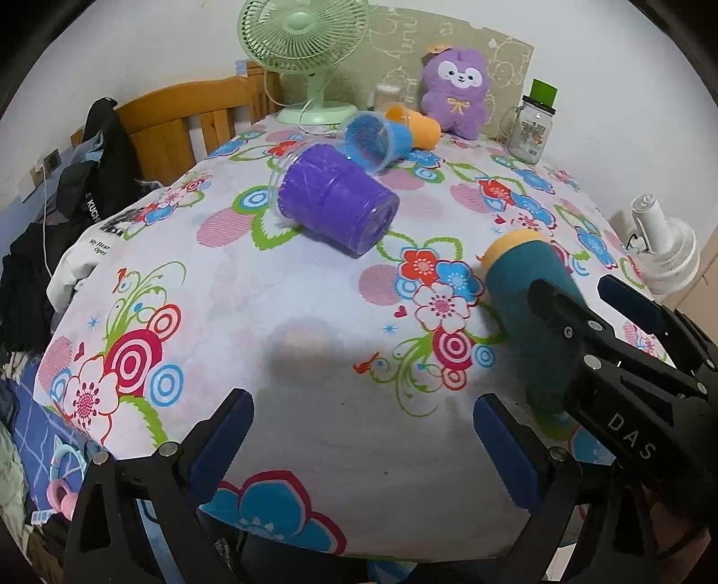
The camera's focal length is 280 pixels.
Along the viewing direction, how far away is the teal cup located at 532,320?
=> 12.8 cm
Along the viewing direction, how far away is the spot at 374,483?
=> 11.8 cm
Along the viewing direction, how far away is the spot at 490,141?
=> 47.9 cm
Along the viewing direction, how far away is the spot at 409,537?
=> 10.1 cm
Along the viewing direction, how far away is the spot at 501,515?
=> 10.6 cm
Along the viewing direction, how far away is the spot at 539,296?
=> 11.8 cm
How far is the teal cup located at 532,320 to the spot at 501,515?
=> 10.9 cm
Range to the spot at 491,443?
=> 9.1 cm
